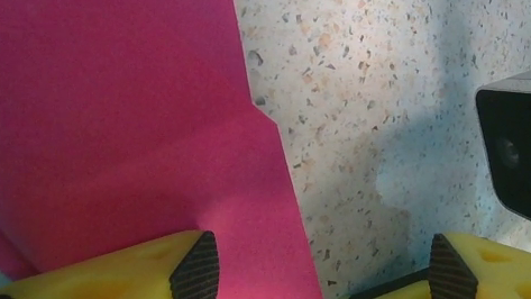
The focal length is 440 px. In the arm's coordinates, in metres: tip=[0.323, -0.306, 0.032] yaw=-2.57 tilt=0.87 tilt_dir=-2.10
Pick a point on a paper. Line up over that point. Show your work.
Paper: pixel (113, 132)
Where the gripper would land: (272, 228)
Error right in the image ≈ -0.035 m
Error up in the image ≈ 0.029 m
Image right, in the arm's axes = (cos(yaw), sin(yaw)) = (cos(-2.57), sin(-2.57)) = (-0.841, -0.541)
Image up, in the arm's axes = (-sin(yaw), cos(yaw)) = (0.541, -0.841)
Move = error right × image right + error up × image up = -0.035 × (-0.841, -0.541) + 0.029 × (0.541, -0.841) = (0.045, -0.005) m
Goal = tip + move = (0.323, -0.306) + (0.045, -0.005) = (0.368, -0.311) m
Distance to move = √(0.045² + (-0.005)²) = 0.045 m
Already lined up (within 0.02 m)? 0.045 ≥ 0.02, so no
